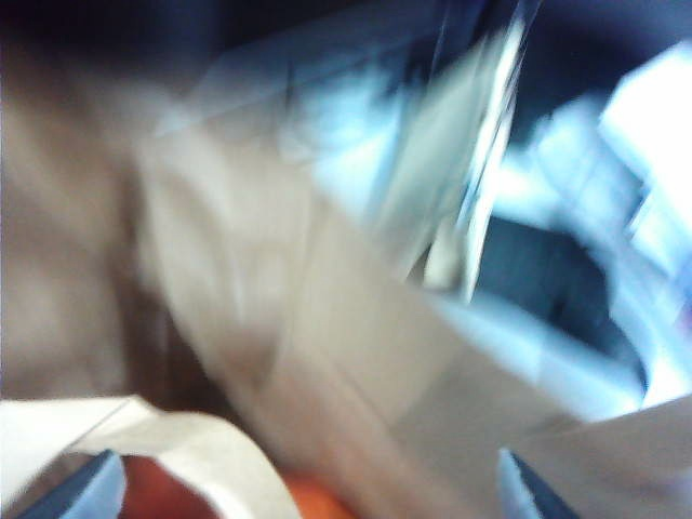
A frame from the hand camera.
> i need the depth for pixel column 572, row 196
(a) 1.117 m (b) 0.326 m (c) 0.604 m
(c) 0.604 m
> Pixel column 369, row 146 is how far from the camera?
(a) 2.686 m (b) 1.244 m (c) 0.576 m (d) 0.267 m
(c) 0.576 m
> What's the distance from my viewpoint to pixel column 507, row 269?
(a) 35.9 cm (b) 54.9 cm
(b) 54.9 cm
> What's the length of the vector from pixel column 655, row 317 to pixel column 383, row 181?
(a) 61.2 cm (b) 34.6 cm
(b) 34.6 cm
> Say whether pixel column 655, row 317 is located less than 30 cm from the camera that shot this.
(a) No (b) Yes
(a) No
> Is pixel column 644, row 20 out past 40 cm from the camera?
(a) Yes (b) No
(a) Yes
